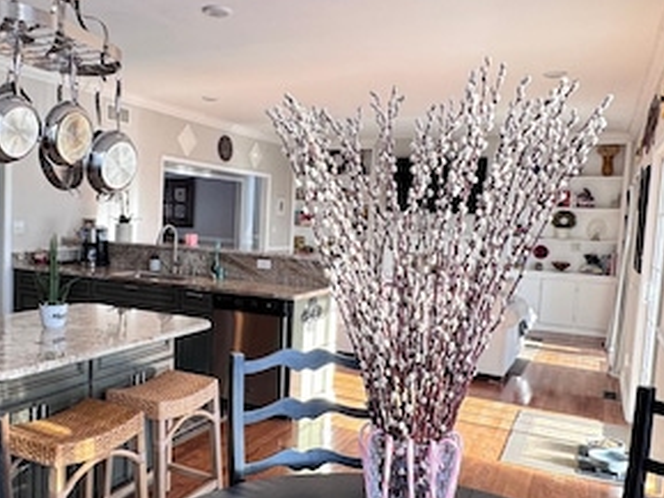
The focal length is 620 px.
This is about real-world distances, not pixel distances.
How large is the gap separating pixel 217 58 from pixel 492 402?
336 cm

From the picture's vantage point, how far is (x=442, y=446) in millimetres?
931

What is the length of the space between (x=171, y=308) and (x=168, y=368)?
5.21 feet

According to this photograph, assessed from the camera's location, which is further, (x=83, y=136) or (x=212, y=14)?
(x=212, y=14)

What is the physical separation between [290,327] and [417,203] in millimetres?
3234

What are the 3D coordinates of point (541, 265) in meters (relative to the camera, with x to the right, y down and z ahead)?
(2.65, 0.23, 8.46)

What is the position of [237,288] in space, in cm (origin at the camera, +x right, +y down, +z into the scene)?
(-68, 28, 422)

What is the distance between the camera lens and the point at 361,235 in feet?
2.94

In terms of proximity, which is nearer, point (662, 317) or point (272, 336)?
point (662, 317)

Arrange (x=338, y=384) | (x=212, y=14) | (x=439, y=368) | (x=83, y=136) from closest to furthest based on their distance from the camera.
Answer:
(x=439, y=368) < (x=83, y=136) < (x=212, y=14) < (x=338, y=384)

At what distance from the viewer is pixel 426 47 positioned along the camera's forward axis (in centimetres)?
434

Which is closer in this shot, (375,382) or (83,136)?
(375,382)

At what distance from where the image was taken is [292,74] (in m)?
5.14

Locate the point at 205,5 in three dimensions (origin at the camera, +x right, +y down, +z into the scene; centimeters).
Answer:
(-74, -138, 348)

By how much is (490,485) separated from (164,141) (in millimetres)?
4867

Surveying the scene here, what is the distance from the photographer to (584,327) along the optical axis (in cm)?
798

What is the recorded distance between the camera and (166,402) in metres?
2.26

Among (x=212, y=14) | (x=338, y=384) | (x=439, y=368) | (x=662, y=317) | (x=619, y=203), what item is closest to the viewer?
(x=439, y=368)

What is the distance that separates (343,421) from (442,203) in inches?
138

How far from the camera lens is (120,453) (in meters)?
2.07

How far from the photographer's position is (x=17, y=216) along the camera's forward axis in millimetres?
4663

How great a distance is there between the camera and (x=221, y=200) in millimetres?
9027

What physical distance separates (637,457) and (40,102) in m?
4.83
